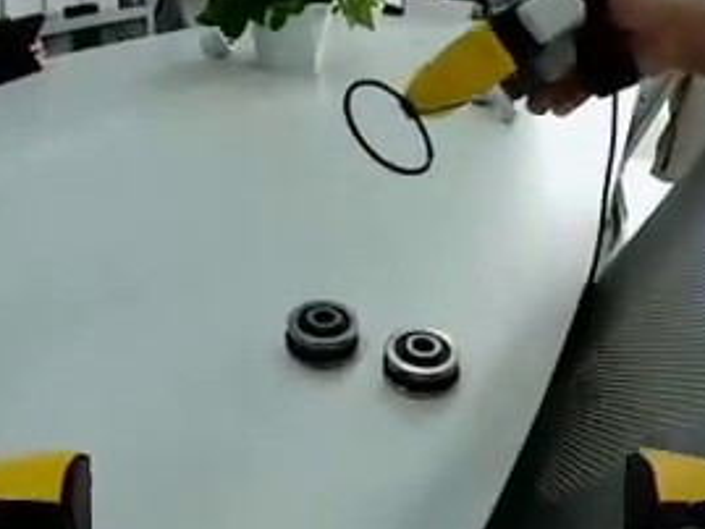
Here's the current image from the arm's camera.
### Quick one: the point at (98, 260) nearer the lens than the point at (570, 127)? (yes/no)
yes

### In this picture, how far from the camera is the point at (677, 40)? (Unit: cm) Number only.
26.7

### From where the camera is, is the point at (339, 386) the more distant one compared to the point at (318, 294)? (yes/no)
no

